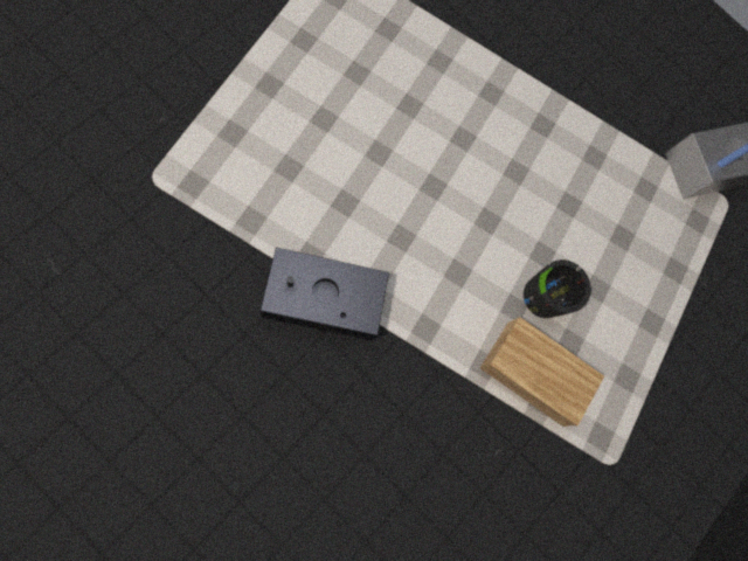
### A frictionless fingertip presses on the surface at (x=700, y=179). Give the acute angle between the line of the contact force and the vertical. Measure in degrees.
90

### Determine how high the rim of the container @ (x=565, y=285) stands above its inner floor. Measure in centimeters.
2.6

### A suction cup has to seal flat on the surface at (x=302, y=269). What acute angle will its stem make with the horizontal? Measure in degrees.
90

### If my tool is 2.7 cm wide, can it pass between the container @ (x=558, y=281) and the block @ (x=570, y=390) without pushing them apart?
No.

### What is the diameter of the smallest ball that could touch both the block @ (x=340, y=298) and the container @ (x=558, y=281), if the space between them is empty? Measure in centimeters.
10.0

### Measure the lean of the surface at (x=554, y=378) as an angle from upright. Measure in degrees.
90

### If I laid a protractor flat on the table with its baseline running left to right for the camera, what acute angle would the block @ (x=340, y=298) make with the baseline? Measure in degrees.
11

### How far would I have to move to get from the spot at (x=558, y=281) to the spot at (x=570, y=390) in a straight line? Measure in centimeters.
8.0

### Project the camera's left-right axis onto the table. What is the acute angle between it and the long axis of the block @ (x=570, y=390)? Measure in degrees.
34

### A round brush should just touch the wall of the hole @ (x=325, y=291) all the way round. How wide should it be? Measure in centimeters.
1.8

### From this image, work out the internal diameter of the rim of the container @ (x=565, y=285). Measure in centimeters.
2.9

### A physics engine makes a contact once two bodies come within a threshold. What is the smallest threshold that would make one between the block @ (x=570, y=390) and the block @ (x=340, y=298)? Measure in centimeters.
7.7

